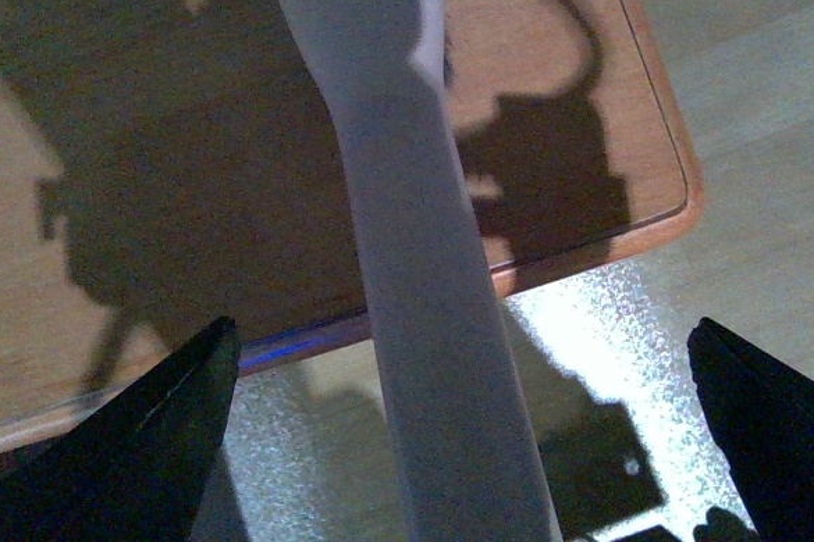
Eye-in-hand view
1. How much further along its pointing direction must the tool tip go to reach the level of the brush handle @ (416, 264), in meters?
0.008 m ahead.
